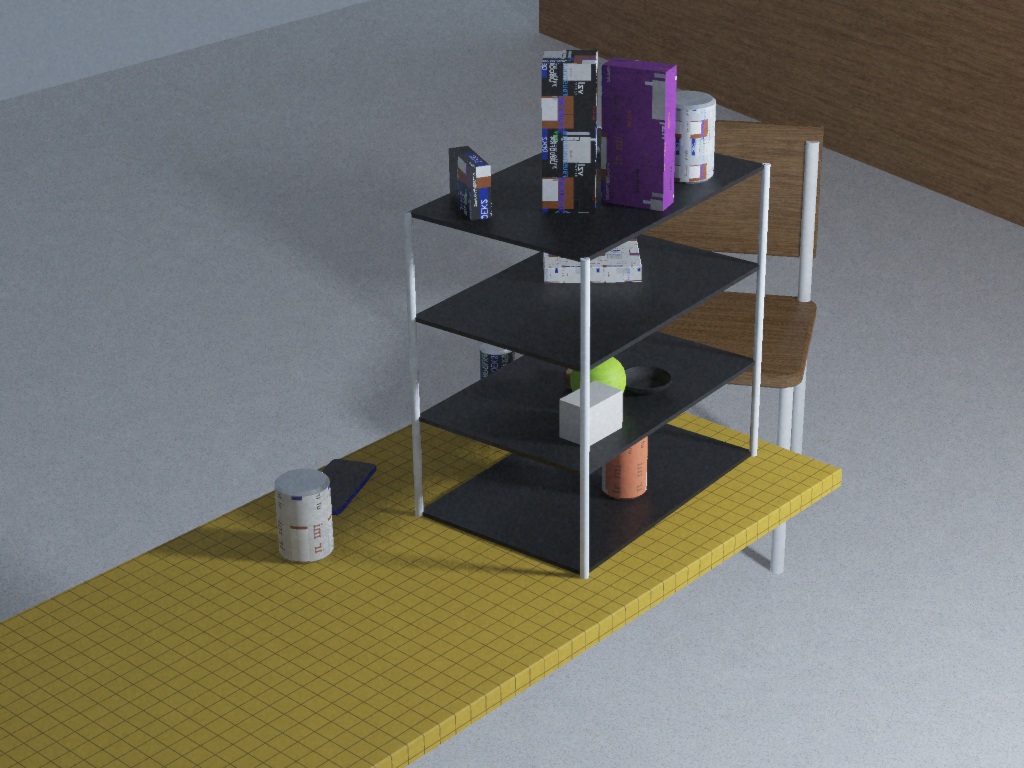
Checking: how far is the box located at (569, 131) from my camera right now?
It's roughly 8 ft from the lens.
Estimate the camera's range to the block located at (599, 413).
Close to 8 ft.
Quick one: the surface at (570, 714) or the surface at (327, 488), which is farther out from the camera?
The surface at (570, 714), I'd say.
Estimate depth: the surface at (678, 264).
That's 9 ft.
